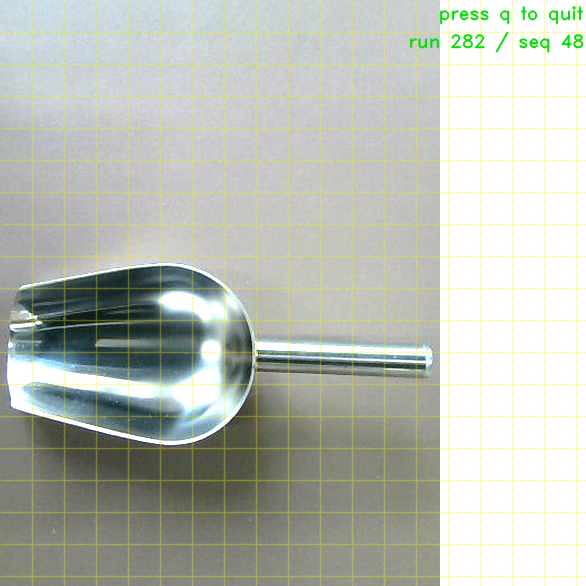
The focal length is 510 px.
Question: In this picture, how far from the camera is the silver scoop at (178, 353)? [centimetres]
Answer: 29.0 cm

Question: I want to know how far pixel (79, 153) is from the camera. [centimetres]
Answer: 31.4 cm

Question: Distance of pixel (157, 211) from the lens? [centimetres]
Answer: 31.8 cm

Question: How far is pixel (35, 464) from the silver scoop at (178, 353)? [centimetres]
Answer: 11.2 cm

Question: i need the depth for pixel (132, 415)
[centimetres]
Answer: 28.4 cm

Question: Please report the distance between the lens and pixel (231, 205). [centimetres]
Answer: 32.3 cm

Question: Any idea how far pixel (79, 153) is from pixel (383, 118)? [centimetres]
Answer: 19.6 cm

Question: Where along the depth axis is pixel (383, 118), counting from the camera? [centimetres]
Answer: 33.3 cm

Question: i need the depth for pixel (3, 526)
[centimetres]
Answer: 30.6 cm

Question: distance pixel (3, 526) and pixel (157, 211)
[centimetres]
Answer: 20.9 cm

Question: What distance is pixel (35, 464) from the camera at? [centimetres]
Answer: 30.8 cm

